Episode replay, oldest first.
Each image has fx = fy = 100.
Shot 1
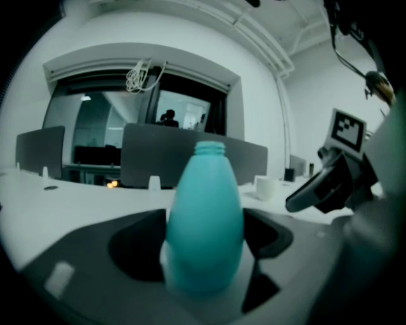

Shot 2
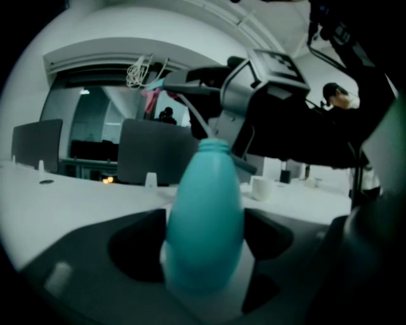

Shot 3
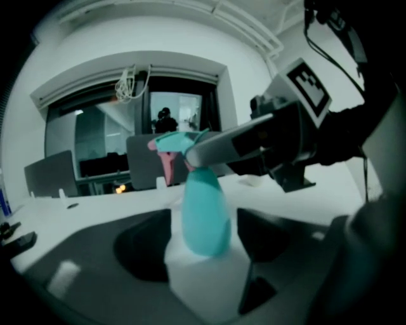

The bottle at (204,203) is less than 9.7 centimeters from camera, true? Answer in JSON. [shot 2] {"value": true}
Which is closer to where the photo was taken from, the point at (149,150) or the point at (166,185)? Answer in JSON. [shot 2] {"value": "point at (149,150)"}
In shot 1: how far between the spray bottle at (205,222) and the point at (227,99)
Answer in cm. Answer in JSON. {"value_cm": 118.2}
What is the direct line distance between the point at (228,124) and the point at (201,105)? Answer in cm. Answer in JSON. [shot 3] {"value_cm": 55.3}
